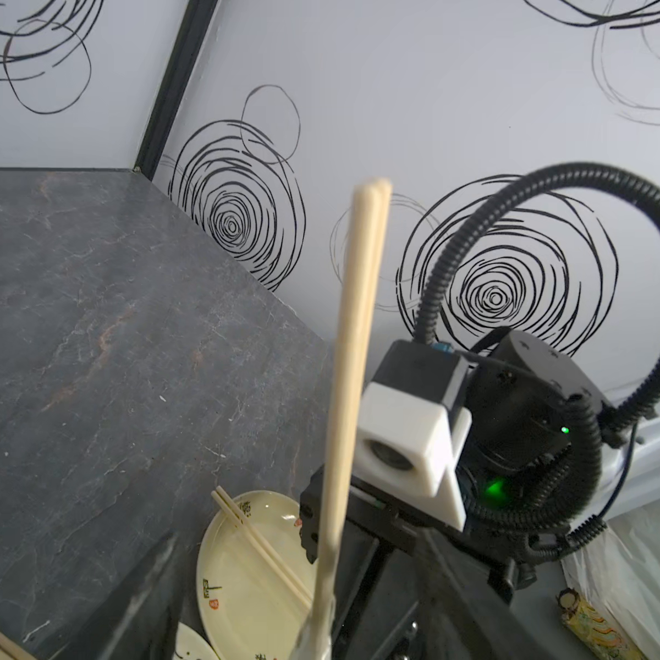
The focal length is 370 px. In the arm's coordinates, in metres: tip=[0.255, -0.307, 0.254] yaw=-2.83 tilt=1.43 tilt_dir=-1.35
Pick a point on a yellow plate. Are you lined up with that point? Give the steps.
Yellow plate: at (252, 615)
Spot straight below the gripper: (298, 543)
Gap right in the picture ~ 0.112 m (measured in the arm's xy plane; from this camera angle, the point appears left of the landing spot)
Gap up in the picture ~ 0.073 m (measured in the arm's xy plane; from this camera angle, the point appears below the landing spot)
Picture right, in the arm's axes = (cos(yaw), sin(yaw)) = (cos(-2.83), sin(-2.83)) = (-0.952, -0.307)
Picture up, in the arm's axes = (-sin(yaw), cos(yaw)) = (0.307, -0.952)
Move = gap right * picture right + gap up * picture up = 0.112 * (-0.952, -0.307) + 0.073 * (0.307, -0.952) = (-0.084, -0.104) m
Target = tip + move = (0.255, -0.307) + (-0.084, -0.104) = (0.171, -0.411) m
Distance to move = sqrt((-0.084)**2 + (-0.104)**2) = 0.134 m
Lined up (within 0.02 m)? 0.134 >= 0.02, so no
